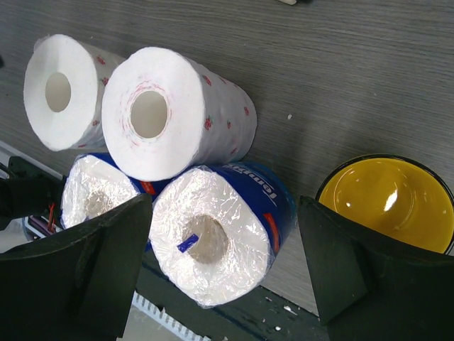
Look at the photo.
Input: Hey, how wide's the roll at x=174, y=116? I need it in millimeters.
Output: 94 millimeters.
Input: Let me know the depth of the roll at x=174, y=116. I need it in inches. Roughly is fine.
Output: 8 inches.
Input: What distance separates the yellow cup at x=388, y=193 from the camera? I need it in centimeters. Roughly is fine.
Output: 25 centimeters.
